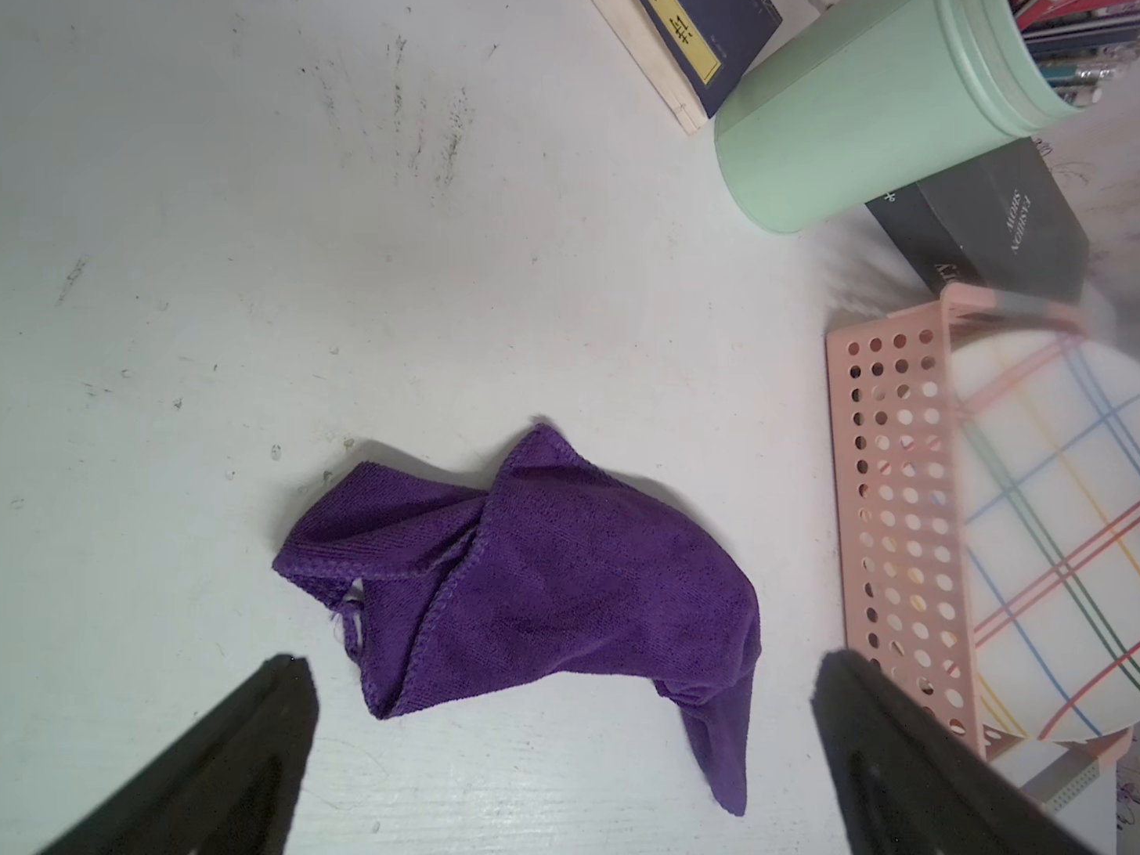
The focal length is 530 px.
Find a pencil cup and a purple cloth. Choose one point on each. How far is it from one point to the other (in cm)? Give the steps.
Pencil cup: pixel (904, 86), depth ≈ 24.7 cm
Purple cloth: pixel (528, 579), depth ≈ 23.6 cm
Difference across the image ≈ 27.6 cm
Depth difference = 24.7 − 23.6 = 1.1 cm
Distance = √(difference across the image² + depth difference²) = √(27.6² + 1.1²) = 27.6 cm
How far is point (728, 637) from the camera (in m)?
0.27
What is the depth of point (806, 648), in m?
0.34
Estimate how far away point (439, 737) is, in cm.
23.1
